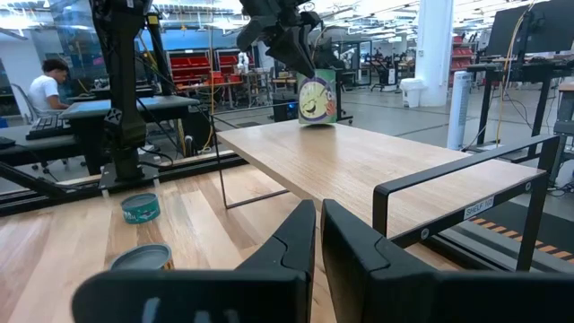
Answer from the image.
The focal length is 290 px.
From this vantage point, how far off is the spot at (274,32)? In centimetres, please. Reply in plain English.
About 43.0 centimetres.
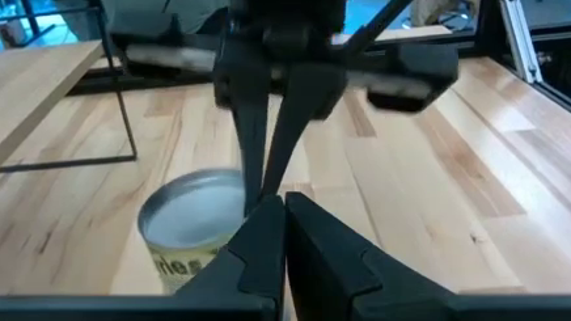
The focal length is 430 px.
From this vantage point, how far off is the spot at (75,157)? In centimetres, please. Reply in plain English.
About 50.3 centimetres.
